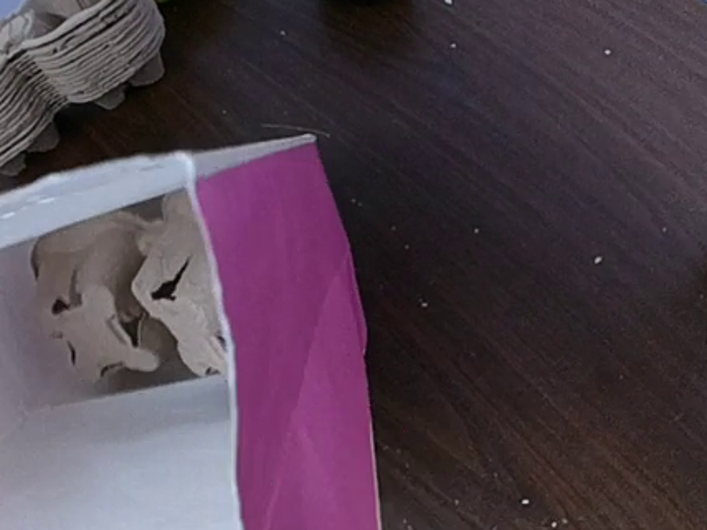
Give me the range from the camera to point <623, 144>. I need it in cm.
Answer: 35.4
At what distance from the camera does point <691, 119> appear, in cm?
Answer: 35.3
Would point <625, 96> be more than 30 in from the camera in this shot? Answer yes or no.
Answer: no
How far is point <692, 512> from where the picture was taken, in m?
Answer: 0.259
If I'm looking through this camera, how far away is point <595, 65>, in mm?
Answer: 384
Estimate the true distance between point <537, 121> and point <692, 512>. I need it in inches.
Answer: 10.8
